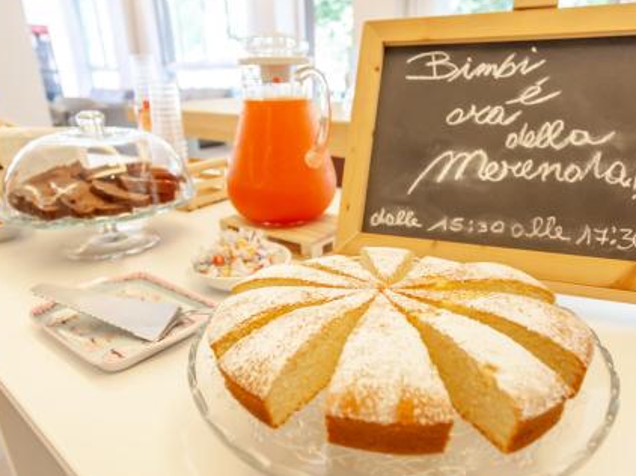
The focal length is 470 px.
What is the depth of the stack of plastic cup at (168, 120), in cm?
105.3
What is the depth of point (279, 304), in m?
0.366
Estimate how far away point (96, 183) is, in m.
0.753
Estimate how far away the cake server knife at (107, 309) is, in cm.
49.4
